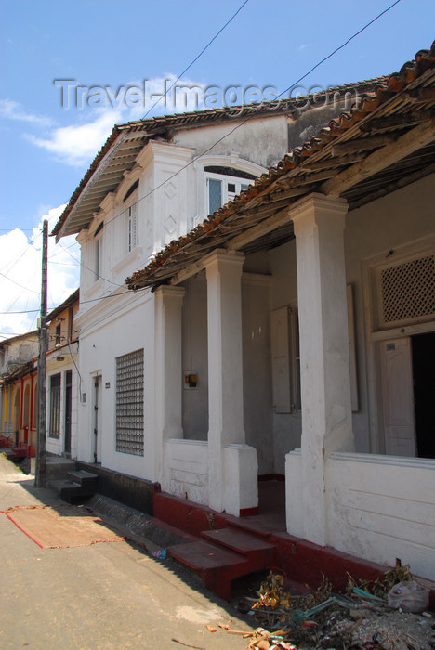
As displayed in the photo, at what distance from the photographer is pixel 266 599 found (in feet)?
16.2

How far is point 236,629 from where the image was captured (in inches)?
185

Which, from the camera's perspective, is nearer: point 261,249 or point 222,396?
point 222,396

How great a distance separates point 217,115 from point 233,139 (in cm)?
67

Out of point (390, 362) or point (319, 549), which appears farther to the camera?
point (390, 362)

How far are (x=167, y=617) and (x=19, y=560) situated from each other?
9.76 ft

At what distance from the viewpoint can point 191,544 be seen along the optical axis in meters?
6.21

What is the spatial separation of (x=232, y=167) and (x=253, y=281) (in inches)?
114

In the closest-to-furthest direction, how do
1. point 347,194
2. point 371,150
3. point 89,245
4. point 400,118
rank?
1. point 400,118
2. point 371,150
3. point 347,194
4. point 89,245

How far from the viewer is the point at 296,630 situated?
420 centimetres

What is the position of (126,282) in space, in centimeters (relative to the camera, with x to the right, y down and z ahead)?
(-144, -67, 872)

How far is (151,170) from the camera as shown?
32.7ft

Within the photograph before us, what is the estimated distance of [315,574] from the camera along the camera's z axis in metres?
4.93

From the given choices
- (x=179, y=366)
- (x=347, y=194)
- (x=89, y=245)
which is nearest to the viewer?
(x=347, y=194)

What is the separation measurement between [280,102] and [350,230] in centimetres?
529

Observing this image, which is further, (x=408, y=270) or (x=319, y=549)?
(x=408, y=270)

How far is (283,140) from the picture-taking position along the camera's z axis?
1177 cm

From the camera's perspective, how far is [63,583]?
5.97 m

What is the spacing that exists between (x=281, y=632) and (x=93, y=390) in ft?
33.4

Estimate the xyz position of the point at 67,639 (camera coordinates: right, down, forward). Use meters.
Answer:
(-1.22, 2.55, 4.45)

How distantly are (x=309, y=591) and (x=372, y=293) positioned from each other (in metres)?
3.81

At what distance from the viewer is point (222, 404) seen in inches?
280

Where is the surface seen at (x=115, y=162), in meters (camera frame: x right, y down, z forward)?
(-1.98, -3.17, 10.66)
